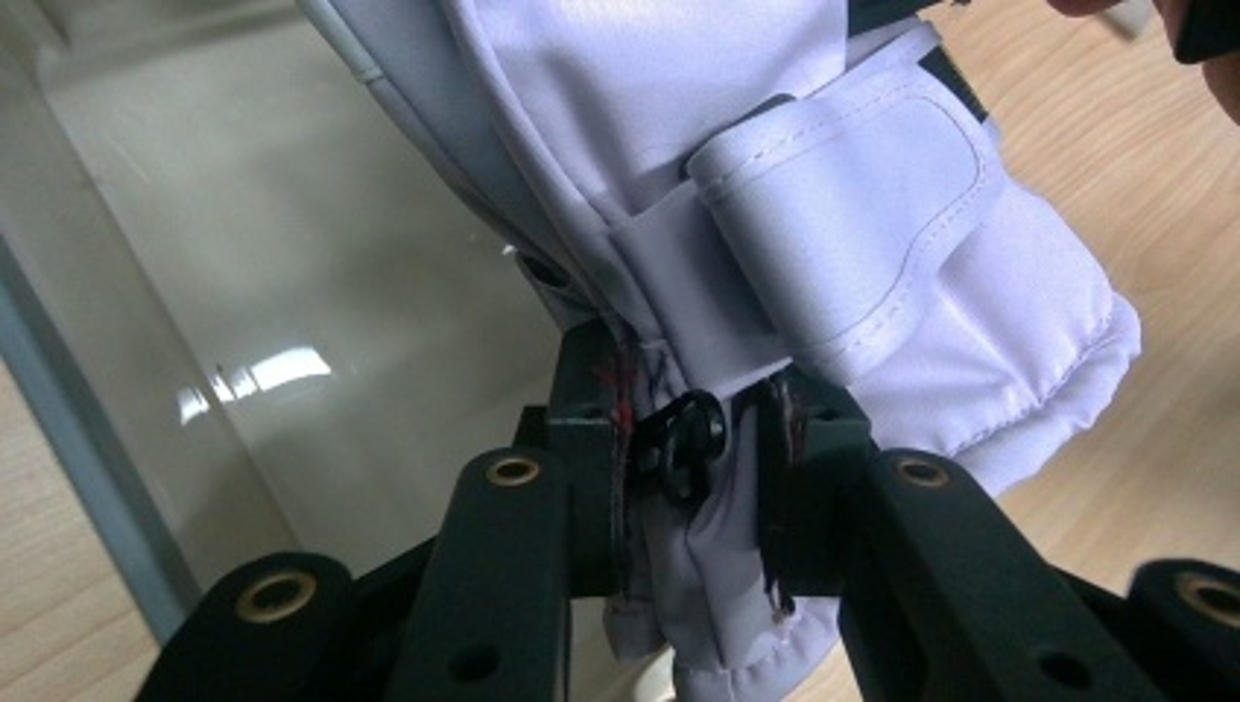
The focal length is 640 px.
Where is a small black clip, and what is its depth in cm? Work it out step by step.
Position in the image: (679, 440)
Edge pixels: (664, 495), (691, 393)
Size in pixels = √((691 - 664)² + (495 - 393)²) = 106 px
Physical size ≈ 1.5 cm
Distance = focal length · physical size / size in pixels = 640 · 1.5 / 106 = 9.1 cm
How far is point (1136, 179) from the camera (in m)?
0.33
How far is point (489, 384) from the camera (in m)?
0.20
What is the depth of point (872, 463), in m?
0.07
